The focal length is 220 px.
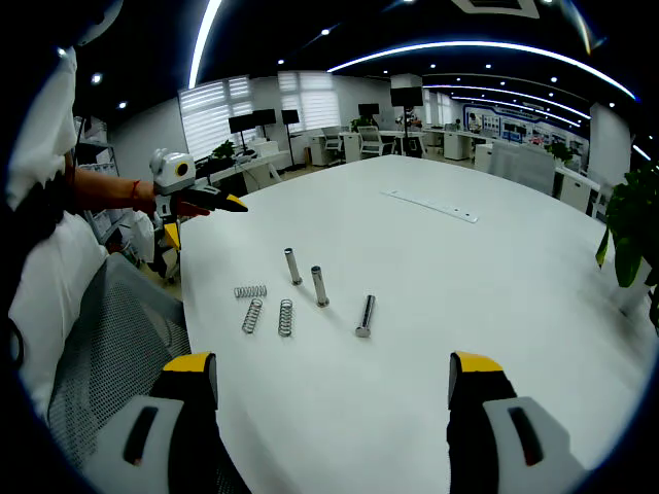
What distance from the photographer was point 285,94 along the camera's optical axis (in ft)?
12.861

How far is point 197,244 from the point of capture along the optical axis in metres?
0.503

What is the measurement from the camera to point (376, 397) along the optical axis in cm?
17.1

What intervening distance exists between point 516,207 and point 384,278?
52.8 centimetres

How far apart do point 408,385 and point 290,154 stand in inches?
204.75

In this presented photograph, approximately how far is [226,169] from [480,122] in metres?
7.800

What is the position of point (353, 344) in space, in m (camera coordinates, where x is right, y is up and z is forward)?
(0.022, -0.100, 0.227)

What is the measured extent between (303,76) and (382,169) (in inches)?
198.63

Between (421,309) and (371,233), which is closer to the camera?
(421,309)

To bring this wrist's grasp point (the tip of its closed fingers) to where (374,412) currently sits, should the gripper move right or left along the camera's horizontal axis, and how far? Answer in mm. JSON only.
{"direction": "right", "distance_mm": 33}

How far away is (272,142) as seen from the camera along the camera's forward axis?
87.41 inches

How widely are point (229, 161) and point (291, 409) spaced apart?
95.60 inches

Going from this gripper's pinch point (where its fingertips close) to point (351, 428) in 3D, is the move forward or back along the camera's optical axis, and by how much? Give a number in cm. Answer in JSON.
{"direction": "forward", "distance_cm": 2.2}

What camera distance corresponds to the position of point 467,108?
17.492 ft

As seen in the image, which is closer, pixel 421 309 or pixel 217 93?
pixel 421 309

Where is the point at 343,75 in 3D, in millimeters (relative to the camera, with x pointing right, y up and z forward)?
(263, 4837, 4369)

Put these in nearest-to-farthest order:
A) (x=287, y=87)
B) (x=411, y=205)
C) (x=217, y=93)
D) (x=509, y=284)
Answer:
(x=509, y=284) < (x=411, y=205) < (x=217, y=93) < (x=287, y=87)

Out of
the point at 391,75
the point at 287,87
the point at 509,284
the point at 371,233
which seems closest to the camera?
the point at 509,284

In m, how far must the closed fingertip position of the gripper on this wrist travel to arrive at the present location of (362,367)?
0.097

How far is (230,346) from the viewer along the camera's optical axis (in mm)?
237

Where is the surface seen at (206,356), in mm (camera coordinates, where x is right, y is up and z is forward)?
(-66, -53, 90)

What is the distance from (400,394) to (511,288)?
233mm

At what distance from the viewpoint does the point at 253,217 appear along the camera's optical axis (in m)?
0.585

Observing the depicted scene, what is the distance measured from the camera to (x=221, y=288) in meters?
0.336

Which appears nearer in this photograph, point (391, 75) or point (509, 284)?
point (509, 284)

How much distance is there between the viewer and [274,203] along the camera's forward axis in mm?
665

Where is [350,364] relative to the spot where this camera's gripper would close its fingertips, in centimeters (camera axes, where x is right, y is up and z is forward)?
(1.4, -5.3, 8.0)
